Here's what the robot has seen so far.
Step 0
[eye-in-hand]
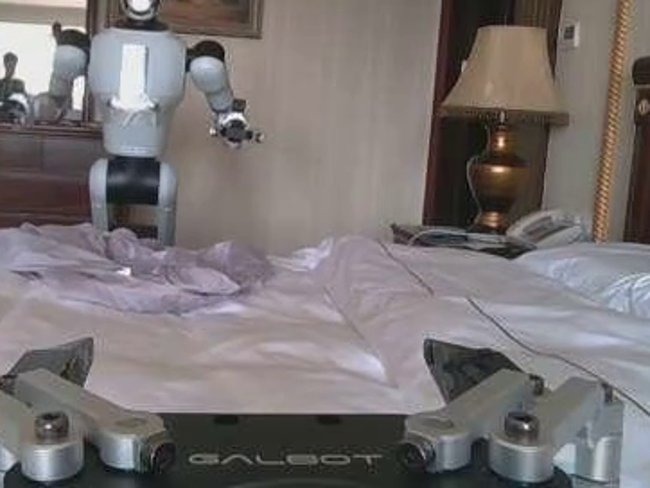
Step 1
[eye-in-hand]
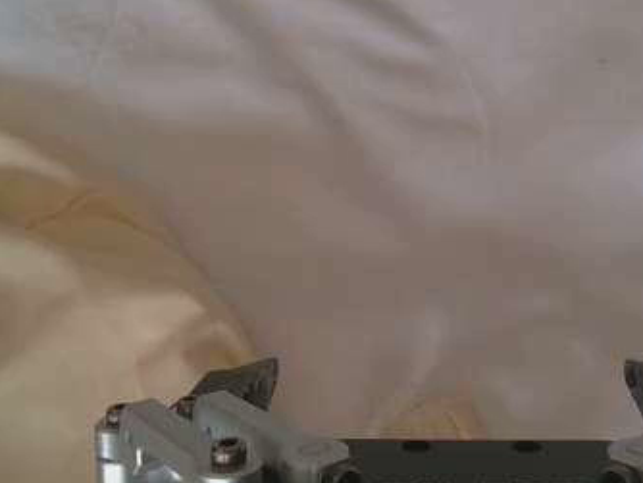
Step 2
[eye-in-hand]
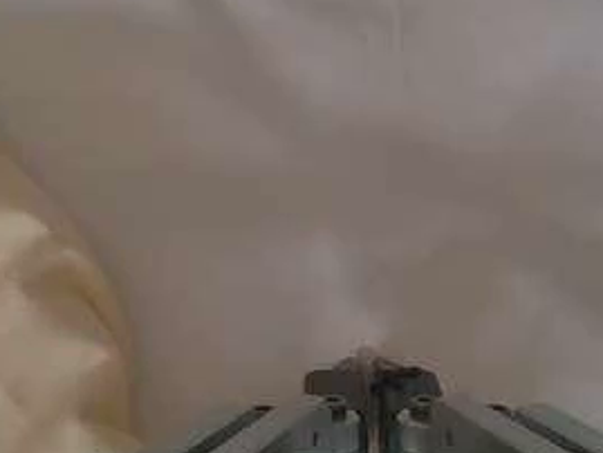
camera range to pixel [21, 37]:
0.3 m.
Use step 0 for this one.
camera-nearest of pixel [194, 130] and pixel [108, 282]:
Pixel [108, 282].
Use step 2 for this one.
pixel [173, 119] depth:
0.3 m.
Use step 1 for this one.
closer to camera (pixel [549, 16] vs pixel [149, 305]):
Pixel [149, 305].
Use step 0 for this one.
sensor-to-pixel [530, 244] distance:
2.2 m.
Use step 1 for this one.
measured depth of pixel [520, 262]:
0.3 m.
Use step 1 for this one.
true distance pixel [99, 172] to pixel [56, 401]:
0.1 m.
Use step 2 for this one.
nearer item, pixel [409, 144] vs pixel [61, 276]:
Pixel [61, 276].
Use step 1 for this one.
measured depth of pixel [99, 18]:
0.4 m.
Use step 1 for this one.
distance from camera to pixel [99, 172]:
0.3 m.
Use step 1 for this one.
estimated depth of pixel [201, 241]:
0.3 m.
